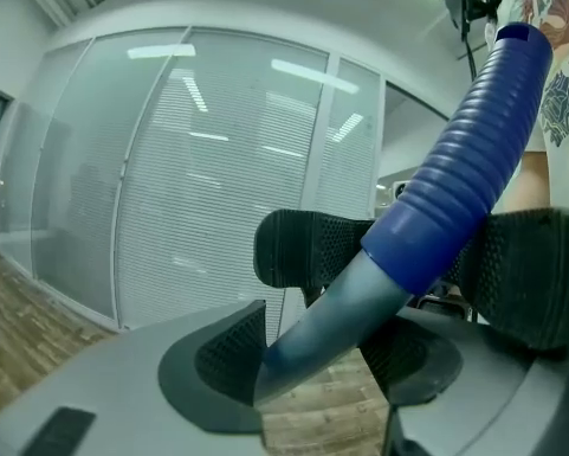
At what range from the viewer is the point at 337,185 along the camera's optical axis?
1.189 m

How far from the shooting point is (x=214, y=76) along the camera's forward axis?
1024mm

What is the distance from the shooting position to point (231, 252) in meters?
1.160

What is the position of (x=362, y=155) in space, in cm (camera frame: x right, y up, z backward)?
(57.8, 54.2, -118.8)

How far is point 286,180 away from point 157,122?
101.3 centimetres

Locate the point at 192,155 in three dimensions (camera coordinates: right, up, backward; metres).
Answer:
(-0.617, 0.461, -1.074)

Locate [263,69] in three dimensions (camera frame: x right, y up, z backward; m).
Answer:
(-0.197, 1.174, -1.054)

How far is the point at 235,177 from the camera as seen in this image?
1.119 m

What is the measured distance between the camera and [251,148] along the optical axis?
1.112 meters

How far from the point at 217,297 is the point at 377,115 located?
6.064 ft

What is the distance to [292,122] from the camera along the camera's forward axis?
44.14 inches

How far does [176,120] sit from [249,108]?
51.0 centimetres

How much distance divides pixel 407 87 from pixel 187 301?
2581 millimetres

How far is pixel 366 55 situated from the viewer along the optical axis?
3.569ft

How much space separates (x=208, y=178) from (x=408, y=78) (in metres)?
2.021

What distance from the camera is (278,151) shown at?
3.717 ft

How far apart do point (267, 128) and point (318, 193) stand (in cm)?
56.8

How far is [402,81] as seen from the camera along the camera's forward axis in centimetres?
113.6
